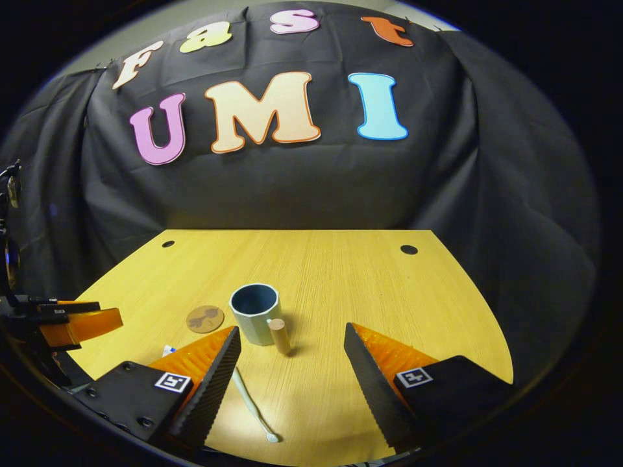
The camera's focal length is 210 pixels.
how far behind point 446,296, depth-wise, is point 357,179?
10.8 inches
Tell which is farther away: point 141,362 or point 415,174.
point 415,174
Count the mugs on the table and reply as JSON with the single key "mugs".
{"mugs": 1}
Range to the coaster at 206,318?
14.2 inches
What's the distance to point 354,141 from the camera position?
23.7 inches
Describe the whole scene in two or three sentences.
A fisheye view shows a light wooden table with a pale mug that has a wooden-looking handle, a round brown coaster and a thin pale stick-like object. Black and orange gripper fingers reach in from the bottom of the view. Behind the table hangs a dark cloth with colourful letters spelling "Fast UMI".
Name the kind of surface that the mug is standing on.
A light wooden tabletop
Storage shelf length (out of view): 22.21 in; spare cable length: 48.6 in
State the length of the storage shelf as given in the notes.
22.21 in
